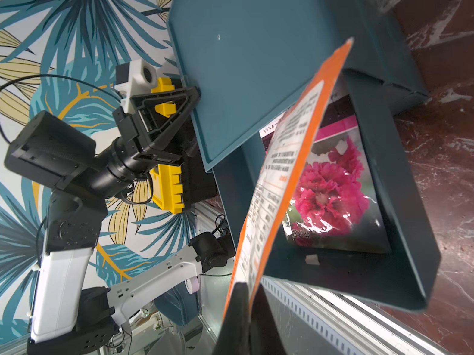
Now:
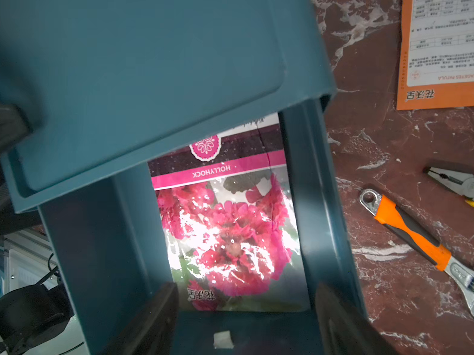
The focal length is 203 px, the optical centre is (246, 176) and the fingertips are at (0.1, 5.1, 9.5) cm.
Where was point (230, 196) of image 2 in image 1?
[316, 158]
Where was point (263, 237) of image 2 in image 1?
[343, 188]
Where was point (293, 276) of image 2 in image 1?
[372, 221]
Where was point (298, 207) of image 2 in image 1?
[371, 161]
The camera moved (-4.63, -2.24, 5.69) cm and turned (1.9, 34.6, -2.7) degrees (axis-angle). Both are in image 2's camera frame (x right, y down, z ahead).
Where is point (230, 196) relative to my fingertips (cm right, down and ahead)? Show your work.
In image 1: (316, 158)
Lens distortion: small
Without the rotation = (316, 158) rotated by (-1.9, -34.6, 2.7) degrees = (190, 166)
Shift in x = 190 - 230 = -40 px
Pixels from centre = 190 - 246 = -56 px
Depth = (focal length · move right - pixels from centre · move ahead) / shift = (203 · (-4.63) - (-56) · 5.69) / (-40) = (-939.89 - (-318.64)) / (-40) = -621.25 / (-40) = 15.5 cm
Right of the camera = (x - centre x) · depth / focal length = (230 - 246) · 15.5 / 203 = -1.2 cm
Down from the camera = (y - centre y) · depth / focal length = (196 - 176) · 15.5 / 203 = 1.5 cm
From the fingertips = (right, down, depth) - fingertips = (-1.2, 1.5, 15.5) - (0.1, 5.1, 9.5) = (-1.3, -3.6, 6.0) cm
Would the fingertips close on that exact spot? no
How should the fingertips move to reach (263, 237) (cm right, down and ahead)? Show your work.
In image 1: (343, 188)
Lens distortion: small
Without the rotation = (343, 188) rotated by (-1.9, -34.6, 2.7) degrees = (213, 195)
Shift in x = 213 - 263 = -50 px
Pixels from centre = 213 - 246 = -33 px
Depth = (focal length · move right - pixels from centre · move ahead) / shift = (203 · (-4.63) - (-33) · 5.69) / (-50) = (-939.89 - (-187.77)) / (-50) = -752.12 / (-50) = 15.0 cm
Right of the camera ≈ 1.3 cm
Down from the camera ≈ 4.2 cm
From the fingertips = (right, down, depth) - fingertips = (1.3, 4.2, 15.0) - (0.1, 5.1, 9.5) = (1.2, -0.9, 5.5) cm
Would the fingertips close on that exact spot? no
